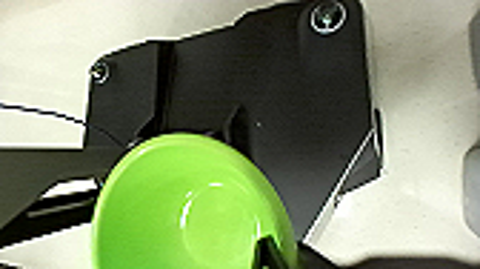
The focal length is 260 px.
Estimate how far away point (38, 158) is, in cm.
24.2
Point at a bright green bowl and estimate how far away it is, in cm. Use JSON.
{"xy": [190, 207], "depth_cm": 17.6}
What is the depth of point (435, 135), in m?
0.596
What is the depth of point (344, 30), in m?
0.415
